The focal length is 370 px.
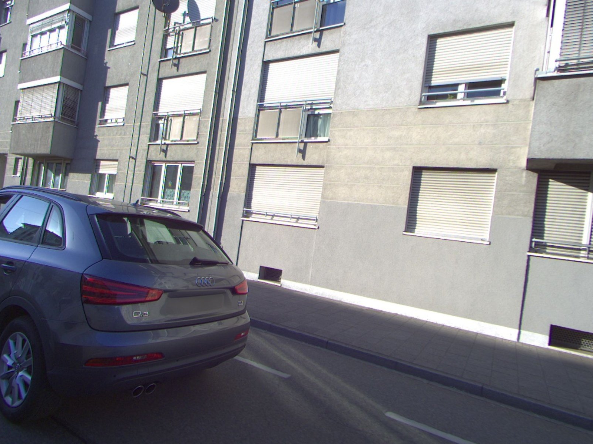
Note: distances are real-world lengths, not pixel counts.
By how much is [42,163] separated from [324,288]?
605 inches

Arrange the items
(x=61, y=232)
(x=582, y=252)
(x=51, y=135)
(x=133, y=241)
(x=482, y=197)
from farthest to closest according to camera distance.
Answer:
1. (x=51, y=135)
2. (x=482, y=197)
3. (x=582, y=252)
4. (x=61, y=232)
5. (x=133, y=241)

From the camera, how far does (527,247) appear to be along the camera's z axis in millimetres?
6539

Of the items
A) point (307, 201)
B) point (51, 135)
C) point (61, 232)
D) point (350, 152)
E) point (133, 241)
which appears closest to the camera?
point (133, 241)

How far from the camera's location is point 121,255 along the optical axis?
2287mm

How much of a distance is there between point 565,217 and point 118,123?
44.9ft

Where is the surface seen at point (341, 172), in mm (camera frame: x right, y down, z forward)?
(1032, -1097, 8534)

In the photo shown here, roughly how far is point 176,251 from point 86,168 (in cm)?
1331

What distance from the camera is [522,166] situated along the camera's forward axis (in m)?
6.72

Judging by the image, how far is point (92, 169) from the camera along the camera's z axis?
13.8 meters

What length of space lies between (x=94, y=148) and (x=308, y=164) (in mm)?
9406

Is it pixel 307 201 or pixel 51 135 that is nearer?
pixel 307 201

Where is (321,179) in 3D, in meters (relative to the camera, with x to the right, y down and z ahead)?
(0.62, -1.00, 8.90)

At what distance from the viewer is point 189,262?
9.60ft

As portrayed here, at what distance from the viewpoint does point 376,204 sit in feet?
26.4

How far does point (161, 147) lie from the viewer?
1180 centimetres

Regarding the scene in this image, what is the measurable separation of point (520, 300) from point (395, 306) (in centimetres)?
224

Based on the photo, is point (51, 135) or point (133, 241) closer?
point (133, 241)

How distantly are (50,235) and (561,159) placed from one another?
6.85 meters

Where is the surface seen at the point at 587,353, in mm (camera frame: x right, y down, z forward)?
(4862, 2110, 6119)

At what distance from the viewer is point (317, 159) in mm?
8906

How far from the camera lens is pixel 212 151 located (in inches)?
421

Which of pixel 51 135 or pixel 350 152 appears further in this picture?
pixel 51 135
